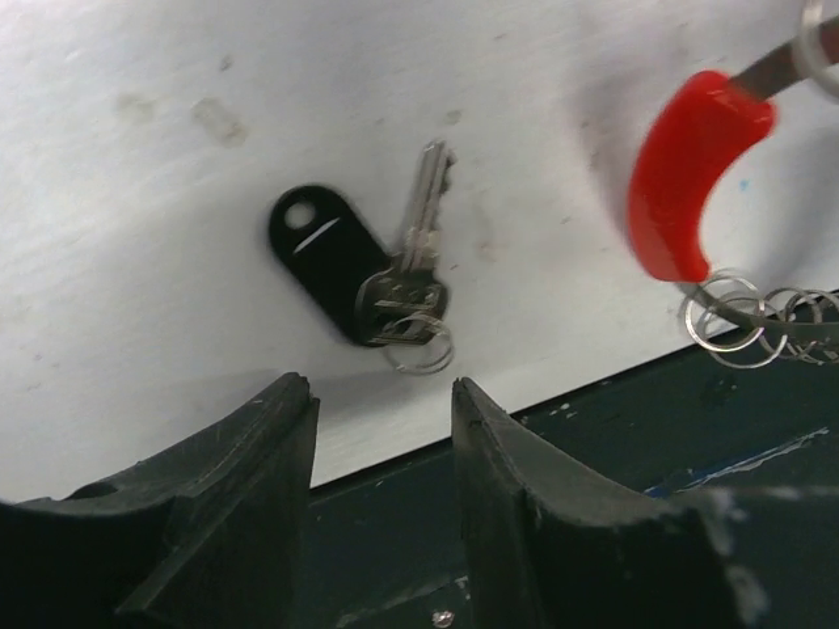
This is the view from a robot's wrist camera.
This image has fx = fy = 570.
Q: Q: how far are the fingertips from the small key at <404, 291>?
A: 2.6 cm
